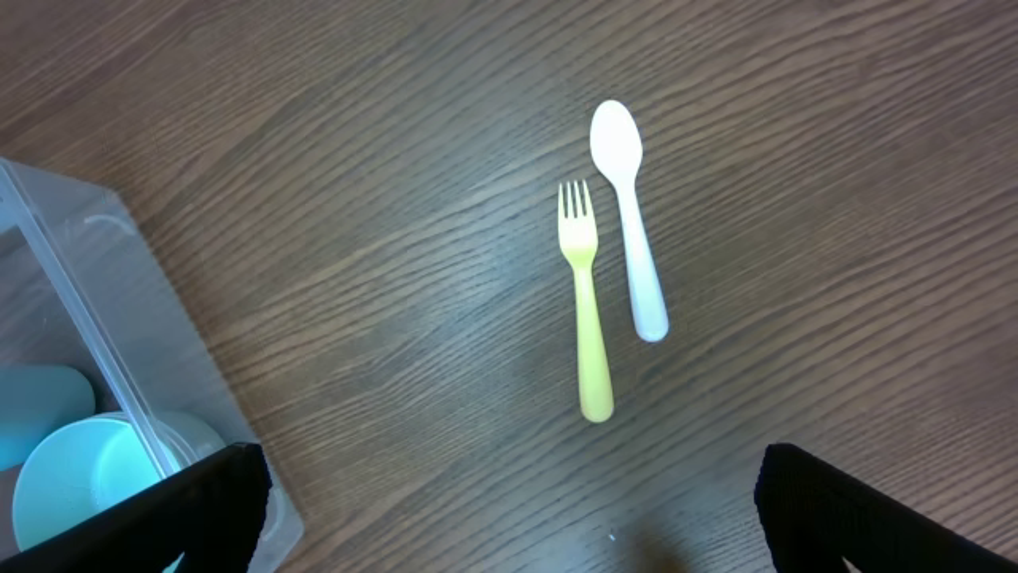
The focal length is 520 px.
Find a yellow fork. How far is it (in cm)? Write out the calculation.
Position in the image: (578, 228)
Edges: (571, 183), (602, 420)
Size in pixels = √((602 − 571)² + (420 − 183)²) = 239 px
Real size ≈ 16.3 cm
Depth = focal length × real size / size in pixels = 520 × 16.3 / 239 = 35.5 cm
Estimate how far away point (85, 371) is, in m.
0.385
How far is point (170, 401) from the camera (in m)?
0.304
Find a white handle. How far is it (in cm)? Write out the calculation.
Position in the image: (644, 285)
Edges: (627, 189), (654, 341)
Size in pixels = √((654 − 627)² + (341 − 189)²) = 154 px
Real size ≈ 10.2 cm
Depth = focal length × real size / size in pixels = 520 × 10.2 / 154 = 34.4 cm
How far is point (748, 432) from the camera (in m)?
0.345
